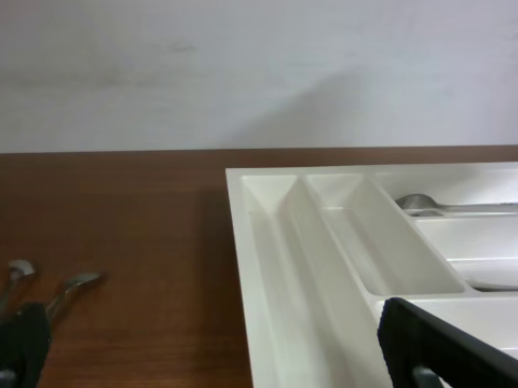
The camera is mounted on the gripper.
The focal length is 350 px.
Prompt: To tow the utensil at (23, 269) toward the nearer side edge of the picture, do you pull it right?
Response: no

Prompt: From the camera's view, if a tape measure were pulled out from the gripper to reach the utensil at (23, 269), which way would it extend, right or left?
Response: left

